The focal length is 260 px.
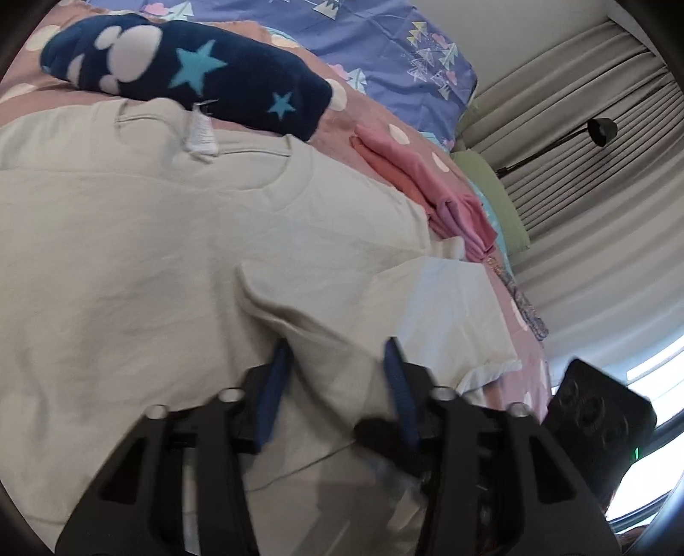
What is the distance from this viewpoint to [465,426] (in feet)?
0.205

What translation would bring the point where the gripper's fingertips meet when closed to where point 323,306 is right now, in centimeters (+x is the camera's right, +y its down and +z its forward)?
(-0.9, -1.8, 2.0)

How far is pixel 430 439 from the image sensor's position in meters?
0.064

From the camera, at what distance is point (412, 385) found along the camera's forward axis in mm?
89

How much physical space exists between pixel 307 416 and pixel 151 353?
77 mm

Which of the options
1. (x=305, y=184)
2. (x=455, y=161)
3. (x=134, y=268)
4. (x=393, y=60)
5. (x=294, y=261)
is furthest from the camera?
(x=455, y=161)

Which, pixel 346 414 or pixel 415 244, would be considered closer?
pixel 346 414

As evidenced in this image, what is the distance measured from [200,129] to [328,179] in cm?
11.2

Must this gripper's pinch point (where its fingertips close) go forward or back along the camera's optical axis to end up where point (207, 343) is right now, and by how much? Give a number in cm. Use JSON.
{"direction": "back", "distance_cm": 2.4}

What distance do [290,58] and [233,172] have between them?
145 millimetres

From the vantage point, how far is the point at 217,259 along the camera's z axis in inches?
5.00

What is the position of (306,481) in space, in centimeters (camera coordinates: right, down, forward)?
(-1.6, 9.7, 9.7)

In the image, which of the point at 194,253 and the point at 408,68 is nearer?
the point at 194,253

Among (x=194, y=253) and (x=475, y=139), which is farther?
(x=475, y=139)

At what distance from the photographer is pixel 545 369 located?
0.485 meters

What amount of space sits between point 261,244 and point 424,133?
3.189ft

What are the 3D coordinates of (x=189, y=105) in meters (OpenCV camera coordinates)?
(-0.138, -0.158, 0.172)

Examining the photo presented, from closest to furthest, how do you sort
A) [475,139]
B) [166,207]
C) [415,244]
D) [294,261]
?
[166,207] → [294,261] → [415,244] → [475,139]

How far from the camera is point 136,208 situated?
10.3cm

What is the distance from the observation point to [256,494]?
0.272 ft

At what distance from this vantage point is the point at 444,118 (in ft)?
3.030

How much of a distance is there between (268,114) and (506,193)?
1.151 m

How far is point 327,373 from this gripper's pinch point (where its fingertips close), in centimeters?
1.7

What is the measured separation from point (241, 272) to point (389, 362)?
0.084 metres

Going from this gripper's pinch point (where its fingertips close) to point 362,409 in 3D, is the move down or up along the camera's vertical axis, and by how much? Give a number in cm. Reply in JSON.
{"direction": "down", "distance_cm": 2.7}

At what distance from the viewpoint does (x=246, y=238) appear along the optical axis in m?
0.144

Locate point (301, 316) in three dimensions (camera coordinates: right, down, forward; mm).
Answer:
(-18, 18, 122)
